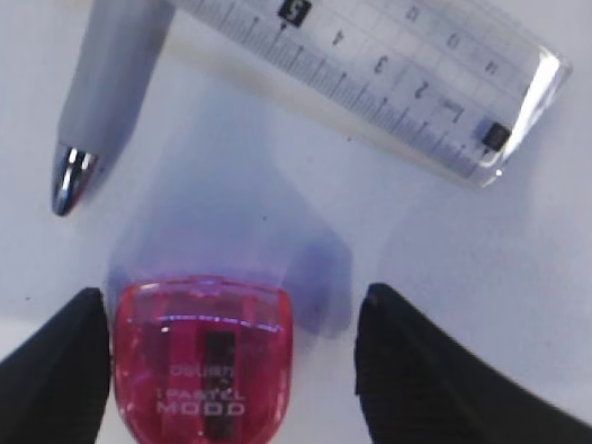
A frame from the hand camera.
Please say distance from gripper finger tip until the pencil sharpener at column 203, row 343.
13 mm.

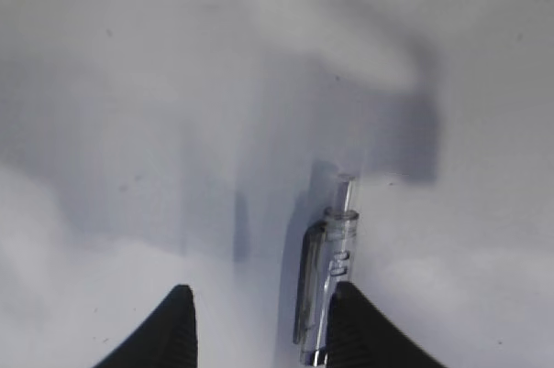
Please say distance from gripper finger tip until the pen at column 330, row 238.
31 mm.

